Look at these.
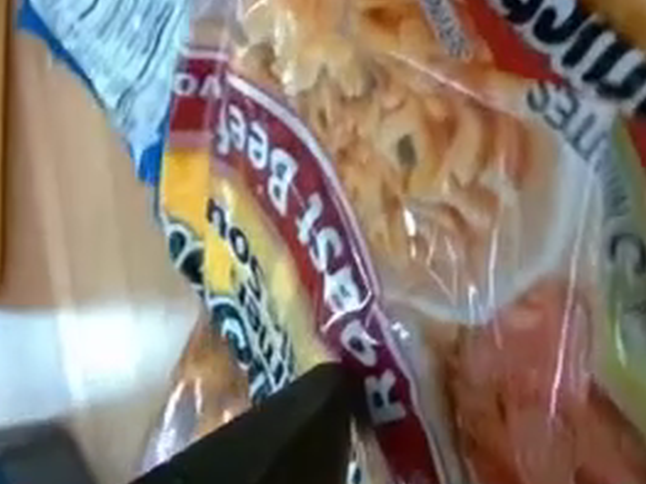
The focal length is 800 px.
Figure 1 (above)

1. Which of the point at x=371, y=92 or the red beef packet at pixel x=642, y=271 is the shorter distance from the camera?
The red beef packet at pixel x=642, y=271.
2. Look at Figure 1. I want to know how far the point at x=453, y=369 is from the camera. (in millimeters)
About 94 mm.
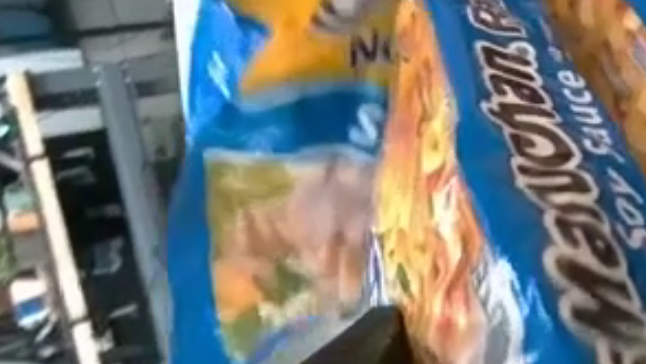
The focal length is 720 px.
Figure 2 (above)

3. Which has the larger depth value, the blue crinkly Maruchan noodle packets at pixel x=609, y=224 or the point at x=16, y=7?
The point at x=16, y=7.
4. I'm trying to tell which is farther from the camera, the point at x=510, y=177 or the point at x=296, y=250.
The point at x=296, y=250.
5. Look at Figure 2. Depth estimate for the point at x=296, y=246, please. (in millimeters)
About 146 mm.
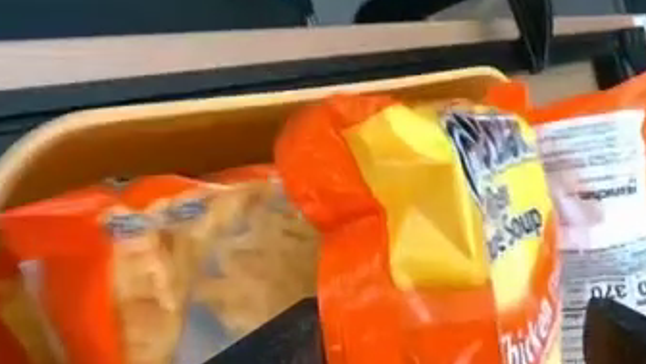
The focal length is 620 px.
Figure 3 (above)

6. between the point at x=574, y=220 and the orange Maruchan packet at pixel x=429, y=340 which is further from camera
The point at x=574, y=220.
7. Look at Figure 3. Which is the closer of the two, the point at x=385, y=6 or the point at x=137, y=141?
The point at x=137, y=141.
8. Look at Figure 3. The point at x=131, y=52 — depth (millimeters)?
About 213 mm.
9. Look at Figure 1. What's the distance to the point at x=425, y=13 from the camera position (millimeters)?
About 98 mm.
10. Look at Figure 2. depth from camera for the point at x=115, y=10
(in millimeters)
About 3482 mm.
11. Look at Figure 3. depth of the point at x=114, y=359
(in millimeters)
About 119 mm.
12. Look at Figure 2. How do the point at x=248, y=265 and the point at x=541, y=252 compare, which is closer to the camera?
The point at x=541, y=252.
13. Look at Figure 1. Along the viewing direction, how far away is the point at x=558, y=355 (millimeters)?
About 81 mm.
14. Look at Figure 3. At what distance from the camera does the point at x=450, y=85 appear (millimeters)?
About 215 mm.
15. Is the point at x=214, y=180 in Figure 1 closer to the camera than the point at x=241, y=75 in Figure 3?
Yep.
